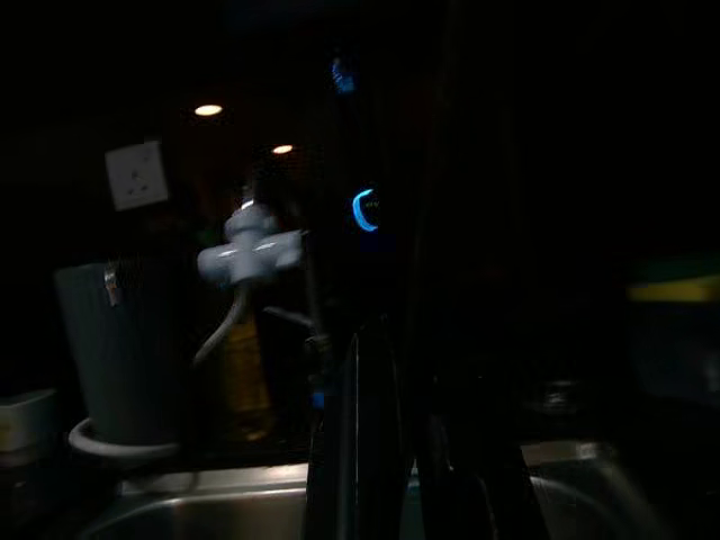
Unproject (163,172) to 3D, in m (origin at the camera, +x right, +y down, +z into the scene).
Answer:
(-0.261, -0.120, 0.599)

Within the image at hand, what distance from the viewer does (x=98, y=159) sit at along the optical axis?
0.622 m

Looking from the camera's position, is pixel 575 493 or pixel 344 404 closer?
pixel 344 404

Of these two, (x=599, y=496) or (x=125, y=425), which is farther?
(x=125, y=425)

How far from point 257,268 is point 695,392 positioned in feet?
1.363

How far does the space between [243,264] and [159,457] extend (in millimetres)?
291

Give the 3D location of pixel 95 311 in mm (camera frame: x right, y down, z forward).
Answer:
(-287, 52, 487)

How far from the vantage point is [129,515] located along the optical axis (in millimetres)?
464

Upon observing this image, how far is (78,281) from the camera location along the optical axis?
49.0 cm

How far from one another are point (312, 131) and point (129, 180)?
0.850ft

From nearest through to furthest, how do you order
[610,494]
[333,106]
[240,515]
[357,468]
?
1. [357,468]
2. [610,494]
3. [240,515]
4. [333,106]

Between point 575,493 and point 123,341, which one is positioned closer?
point 575,493

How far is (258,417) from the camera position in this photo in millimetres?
537

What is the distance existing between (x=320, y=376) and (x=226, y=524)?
16.7 centimetres

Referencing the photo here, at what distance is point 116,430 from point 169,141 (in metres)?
0.364

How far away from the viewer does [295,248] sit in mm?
338

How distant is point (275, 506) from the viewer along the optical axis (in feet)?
1.437

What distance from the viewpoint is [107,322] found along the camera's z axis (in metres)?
0.488

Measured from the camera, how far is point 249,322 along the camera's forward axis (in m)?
0.529

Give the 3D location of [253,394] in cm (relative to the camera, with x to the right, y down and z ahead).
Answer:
(-12.6, 15.7, 53.7)

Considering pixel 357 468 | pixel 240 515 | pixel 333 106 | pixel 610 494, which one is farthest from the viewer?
pixel 333 106

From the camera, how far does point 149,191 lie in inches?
23.73

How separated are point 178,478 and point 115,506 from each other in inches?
2.80
